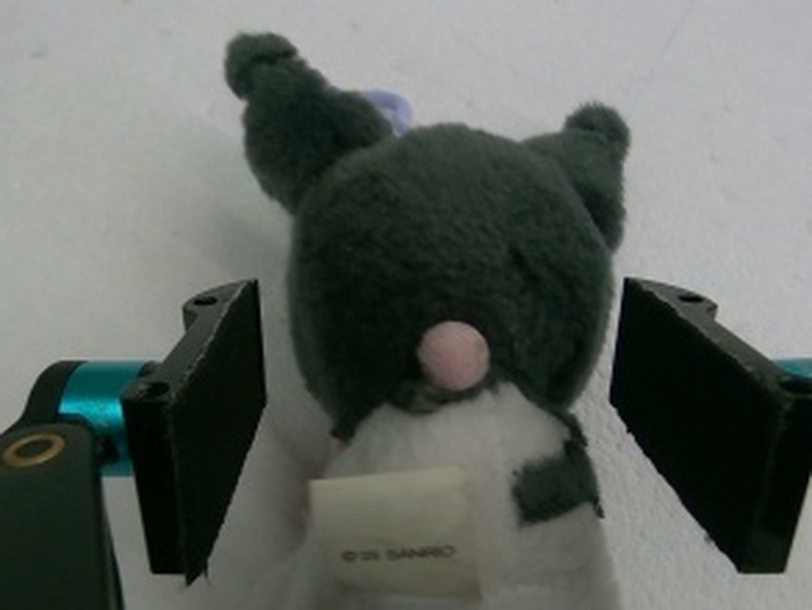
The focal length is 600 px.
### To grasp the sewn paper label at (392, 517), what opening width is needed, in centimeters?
Something like 1.8 cm.

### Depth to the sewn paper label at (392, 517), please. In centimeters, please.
7.1 cm or so.

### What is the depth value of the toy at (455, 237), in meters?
About 0.091 m.

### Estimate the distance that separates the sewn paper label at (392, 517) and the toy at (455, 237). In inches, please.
About 1.6 in.

